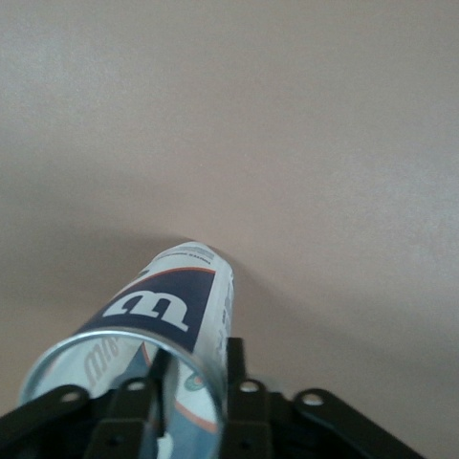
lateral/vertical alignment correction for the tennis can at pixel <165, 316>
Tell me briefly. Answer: The move is 1.3 centimeters left and 3.2 centimeters up.
